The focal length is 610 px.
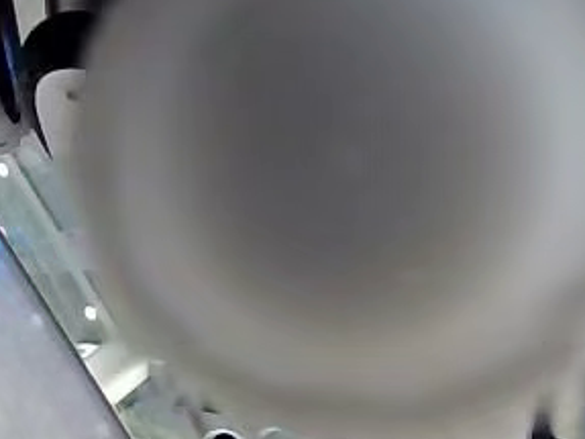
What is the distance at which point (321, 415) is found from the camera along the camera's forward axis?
0.266ft

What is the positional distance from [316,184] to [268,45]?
0.016 metres

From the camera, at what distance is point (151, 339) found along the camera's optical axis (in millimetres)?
83

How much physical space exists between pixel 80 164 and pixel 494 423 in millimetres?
64

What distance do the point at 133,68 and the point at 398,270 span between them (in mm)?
38

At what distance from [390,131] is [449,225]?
1.1 centimetres

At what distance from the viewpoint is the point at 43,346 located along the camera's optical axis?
0.457 meters

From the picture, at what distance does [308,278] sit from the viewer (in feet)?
0.237

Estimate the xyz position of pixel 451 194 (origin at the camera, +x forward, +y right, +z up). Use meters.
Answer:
(0.062, 0.015, 0.002)

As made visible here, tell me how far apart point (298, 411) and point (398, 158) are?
0.121 feet

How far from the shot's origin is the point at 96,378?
1.570ft

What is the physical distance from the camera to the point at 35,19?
0.436 ft

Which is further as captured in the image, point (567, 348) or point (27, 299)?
point (27, 299)

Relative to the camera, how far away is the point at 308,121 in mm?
66

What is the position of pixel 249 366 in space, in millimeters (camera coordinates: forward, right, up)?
(80, -6, -19)

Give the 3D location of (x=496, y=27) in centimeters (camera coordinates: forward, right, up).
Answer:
(6.2, 2.0, 1.9)

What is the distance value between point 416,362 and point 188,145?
36 millimetres

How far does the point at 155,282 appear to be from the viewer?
7.8cm

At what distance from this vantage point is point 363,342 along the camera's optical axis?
74mm

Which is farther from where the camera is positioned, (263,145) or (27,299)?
(27,299)
